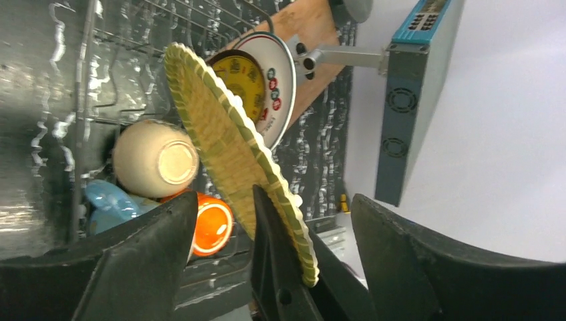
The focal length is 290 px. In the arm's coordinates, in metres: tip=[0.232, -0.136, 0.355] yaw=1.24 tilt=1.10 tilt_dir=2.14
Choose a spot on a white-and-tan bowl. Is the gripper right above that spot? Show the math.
White-and-tan bowl: pixel (157, 160)
Spot straight below the gripper: (273, 197)
Error right in the picture ≈ 0.071 m (measured parallel to the ground, though from here the point appears left of the landing spot)
Error up in the picture ≈ -0.003 m
Picture right, in the arm's axes = (cos(yaw), sin(yaw)) = (cos(1.24), sin(1.24)) = (0.325, 0.946)
Picture up, in the arm's axes = (-sin(yaw), cos(yaw)) = (-0.946, 0.325)
Move = error right × picture right + error up × picture up = 0.071 × (0.325, 0.946) + (-0.003) × (-0.946, 0.325) = (0.026, 0.066) m
Target = tip + move = (0.232, -0.136) + (0.026, 0.066) = (0.258, -0.070) m
Length of the move = √(0.026² + 0.066²) = 0.071 m
Lined up (within 0.02 m)? 0.071 ≥ 0.02, so no
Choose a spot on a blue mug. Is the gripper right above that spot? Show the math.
Blue mug: pixel (109, 200)
Spot straight below the gripper: (273, 197)
Error right in the picture ≈ 0.005 m (measured parallel to the ground, though from here the point appears left of the landing spot)
Error up in the picture ≈ -0.039 m
Picture right, in the arm's axes = (cos(yaw), sin(yaw)) = (cos(1.24), sin(1.24)) = (0.325, 0.946)
Picture up, in the arm's axes = (-sin(yaw), cos(yaw)) = (-0.946, 0.325)
Move = error right × picture right + error up × picture up = 0.005 × (0.325, 0.946) + (-0.039) × (-0.946, 0.325) = (0.039, -0.008) m
Target = tip + move = (0.232, -0.136) + (0.039, -0.008) = (0.271, -0.144) m
Length of the move = √(0.039² + (-0.008)²) = 0.040 m
Lined up (within 0.02 m)? 0.040 ≥ 0.02, so no
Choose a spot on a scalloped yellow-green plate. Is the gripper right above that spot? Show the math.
Scalloped yellow-green plate: pixel (226, 147)
Spot straight below the gripper: (273, 197)
Error right in the picture ≈ 0.027 m (measured parallel to the ground, though from here the point appears left of the landing spot)
Error up in the picture ≈ 0.022 m
Picture right, in the arm's axes = (cos(yaw), sin(yaw)) = (cos(1.24), sin(1.24)) = (0.325, 0.946)
Picture up, in the arm's axes = (-sin(yaw), cos(yaw)) = (-0.946, 0.325)
Move = error right × picture right + error up × picture up = 0.027 × (0.325, 0.946) + 0.022 × (-0.946, 0.325) = (-0.012, 0.033) m
Target = tip + move = (0.232, -0.136) + (-0.012, 0.033) = (0.220, -0.103) m
Length of the move = √((-0.012)² + 0.033²) = 0.035 m
Lined up (within 0.02 m)? 0.035 ≥ 0.02, so no
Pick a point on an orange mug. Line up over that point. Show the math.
Orange mug: pixel (213, 227)
Spot straight below the gripper: (273, 197)
Error right in the picture ≈ 0.139 m (measured parallel to the ground, though from here the point appears left of the landing spot)
Error up in the picture ≈ -0.102 m
Picture right, in the arm's axes = (cos(yaw), sin(yaw)) = (cos(1.24), sin(1.24)) = (0.325, 0.946)
Picture up, in the arm's axes = (-sin(yaw), cos(yaw)) = (-0.946, 0.325)
Move = error right × picture right + error up × picture up = 0.139 × (0.325, 0.946) + (-0.102) × (-0.946, 0.325) = (0.142, 0.098) m
Target = tip + move = (0.232, -0.136) + (0.142, 0.098) = (0.374, -0.038) m
Length of the move = √(0.142² + 0.098²) = 0.173 m
Lined up already (within 0.02 m)? 0.173 ≥ 0.02, so no
